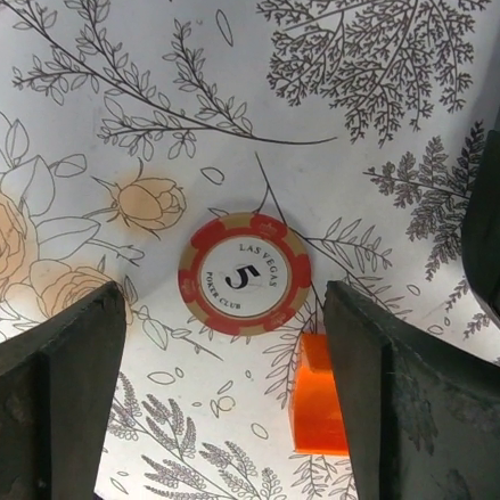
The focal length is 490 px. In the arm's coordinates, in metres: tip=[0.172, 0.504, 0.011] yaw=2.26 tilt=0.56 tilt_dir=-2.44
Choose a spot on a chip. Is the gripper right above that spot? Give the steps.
Chip: pixel (244, 265)
Going straight down, the gripper lands at: (224, 288)
Gap right in the image ≈ 0.006 m
Gap up in the image ≈ 0.008 m
Image right, in the arm's axes = (cos(yaw), sin(yaw)) = (cos(2.26), sin(2.26)) = (-0.636, 0.772)
Image up, in the arm's axes = (-sin(yaw), cos(yaw)) = (-0.772, -0.636)
Move = gap right · image right + gap up · image up = 0.006 · (-0.636, 0.772) + 0.008 · (-0.772, -0.636) = (-0.010, 0.000) m
New position = tip + move = (0.172, 0.504) + (-0.010, 0.000) = (0.162, 0.504) m
Distance to move = √((-0.010)² + 0.000²) = 0.010 m
Lined up (within 0.02 m)? 0.010 < 0.02, so yes
